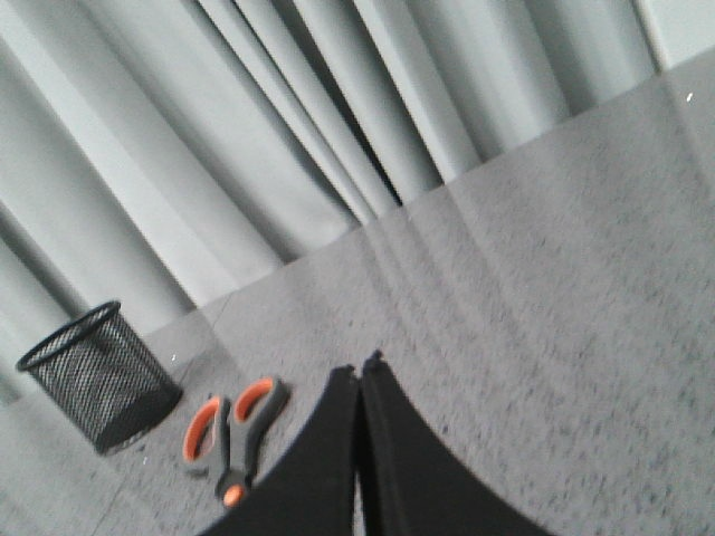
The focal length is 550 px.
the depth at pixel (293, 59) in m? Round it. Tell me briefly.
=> It's about 0.63 metres away.
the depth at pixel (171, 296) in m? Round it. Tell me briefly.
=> Pixel (171, 296) sits about 0.73 metres away.
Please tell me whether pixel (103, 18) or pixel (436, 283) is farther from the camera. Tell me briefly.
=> Pixel (103, 18).
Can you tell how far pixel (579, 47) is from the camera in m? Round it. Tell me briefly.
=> The camera is 0.62 metres from pixel (579, 47).
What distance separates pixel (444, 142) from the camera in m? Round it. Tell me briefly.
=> Roughly 0.65 metres.
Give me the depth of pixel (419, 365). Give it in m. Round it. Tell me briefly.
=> 0.32 metres or so.
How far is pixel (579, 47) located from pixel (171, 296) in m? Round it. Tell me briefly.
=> Close to 0.59 metres.
